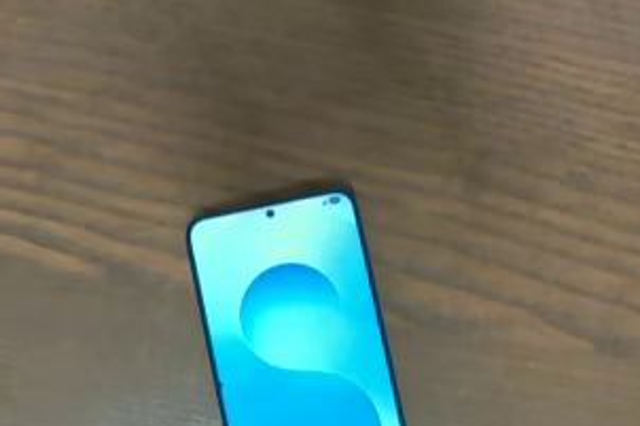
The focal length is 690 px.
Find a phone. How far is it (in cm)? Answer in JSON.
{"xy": [304, 382], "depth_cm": 29.2}
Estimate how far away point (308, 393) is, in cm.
29.2
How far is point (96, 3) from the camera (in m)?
0.310
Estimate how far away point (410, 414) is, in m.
0.302
